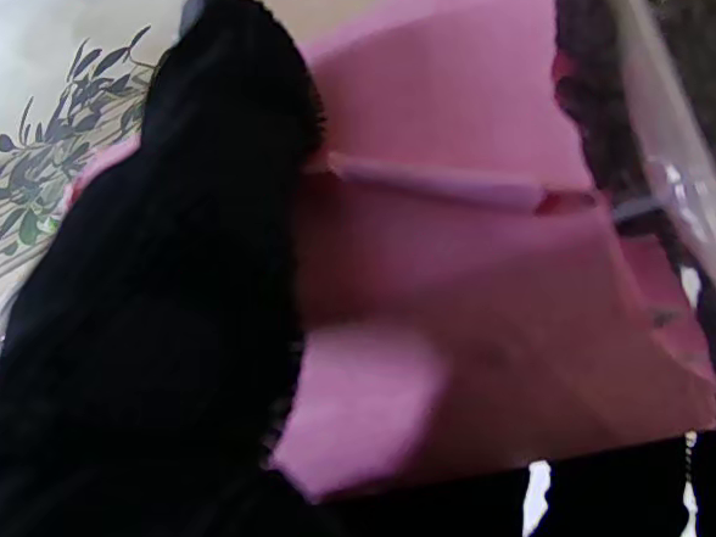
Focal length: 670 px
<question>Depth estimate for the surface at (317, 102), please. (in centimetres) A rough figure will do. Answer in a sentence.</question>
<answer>By my estimate, the surface at (317, 102) is 9 centimeters from the camera.</answer>
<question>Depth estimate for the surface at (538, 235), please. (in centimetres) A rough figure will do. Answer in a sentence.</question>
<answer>By my estimate, the surface at (538, 235) is 8 centimeters from the camera.</answer>
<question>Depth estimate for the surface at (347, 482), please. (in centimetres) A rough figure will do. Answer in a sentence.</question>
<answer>By my estimate, the surface at (347, 482) is 10 centimeters from the camera.</answer>
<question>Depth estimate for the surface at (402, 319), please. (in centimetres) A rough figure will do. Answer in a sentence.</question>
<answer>By my estimate, the surface at (402, 319) is 8 centimeters from the camera.</answer>
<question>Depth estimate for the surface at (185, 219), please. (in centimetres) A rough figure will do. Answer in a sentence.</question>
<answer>By my estimate, the surface at (185, 219) is 6 centimeters from the camera.</answer>
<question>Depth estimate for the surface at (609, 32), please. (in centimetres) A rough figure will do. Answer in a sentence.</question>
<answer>By my estimate, the surface at (609, 32) is 8 centimeters from the camera.</answer>
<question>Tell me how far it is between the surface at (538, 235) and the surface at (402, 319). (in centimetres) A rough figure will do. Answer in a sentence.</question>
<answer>The surface at (538, 235) and the surface at (402, 319) sit about 2 centimeters from each other.</answer>
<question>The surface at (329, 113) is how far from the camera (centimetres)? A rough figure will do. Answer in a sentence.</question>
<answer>The distance between the camera and the surface at (329, 113) comes out to 9 centimeters.</answer>
